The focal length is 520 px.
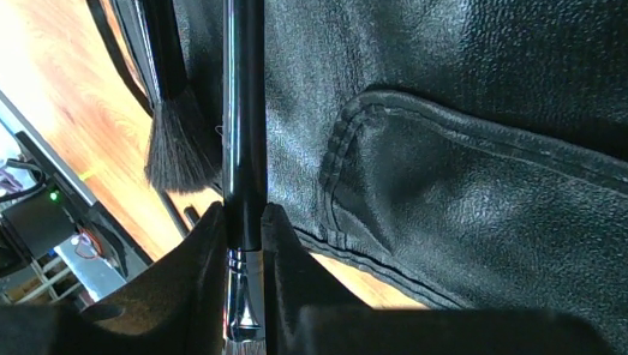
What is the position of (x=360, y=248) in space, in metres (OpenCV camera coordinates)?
(0.015, 0.023, 0.171)

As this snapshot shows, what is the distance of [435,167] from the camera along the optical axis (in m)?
0.126

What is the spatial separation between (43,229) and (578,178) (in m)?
0.522

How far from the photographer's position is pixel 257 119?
125 mm

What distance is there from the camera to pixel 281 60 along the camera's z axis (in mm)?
149

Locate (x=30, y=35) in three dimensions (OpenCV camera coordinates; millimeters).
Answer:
(-189, -95, 324)

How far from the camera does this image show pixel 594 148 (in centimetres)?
9.8

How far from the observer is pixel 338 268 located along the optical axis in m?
0.204

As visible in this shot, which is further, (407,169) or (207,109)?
(207,109)

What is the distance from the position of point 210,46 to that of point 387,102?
7.4 centimetres

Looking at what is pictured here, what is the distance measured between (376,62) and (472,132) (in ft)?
0.092

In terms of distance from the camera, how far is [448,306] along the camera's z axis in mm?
155

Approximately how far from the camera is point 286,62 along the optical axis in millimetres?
148

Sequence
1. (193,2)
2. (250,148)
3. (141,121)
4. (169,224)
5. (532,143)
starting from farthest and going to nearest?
(169,224) > (141,121) > (193,2) > (250,148) > (532,143)

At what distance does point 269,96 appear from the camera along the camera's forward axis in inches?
6.45

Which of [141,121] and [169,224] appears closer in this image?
[141,121]

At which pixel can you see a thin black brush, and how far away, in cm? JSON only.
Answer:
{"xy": [244, 42], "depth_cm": 11.5}

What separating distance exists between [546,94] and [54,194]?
20.90 inches
